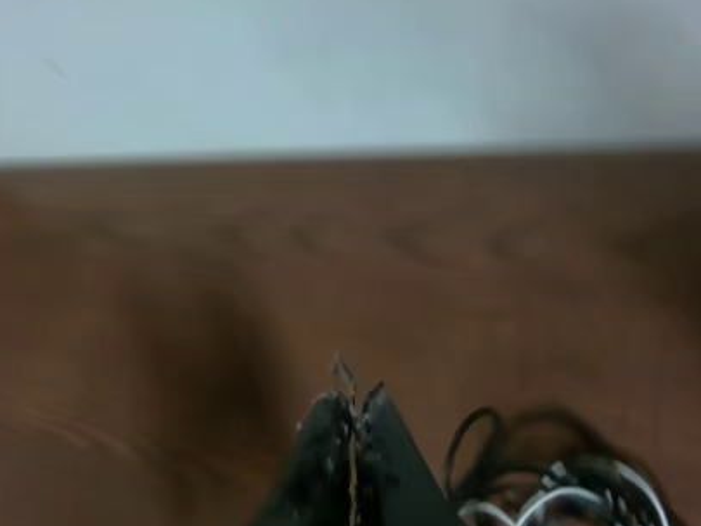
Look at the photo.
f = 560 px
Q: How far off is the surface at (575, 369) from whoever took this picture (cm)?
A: 45
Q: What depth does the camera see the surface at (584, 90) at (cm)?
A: 47
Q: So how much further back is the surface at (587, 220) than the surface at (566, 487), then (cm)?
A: 9
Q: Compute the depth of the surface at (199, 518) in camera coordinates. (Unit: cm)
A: 49
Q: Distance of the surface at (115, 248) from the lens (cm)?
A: 67
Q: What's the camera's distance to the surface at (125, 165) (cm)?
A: 74
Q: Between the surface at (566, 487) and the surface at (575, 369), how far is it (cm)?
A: 9
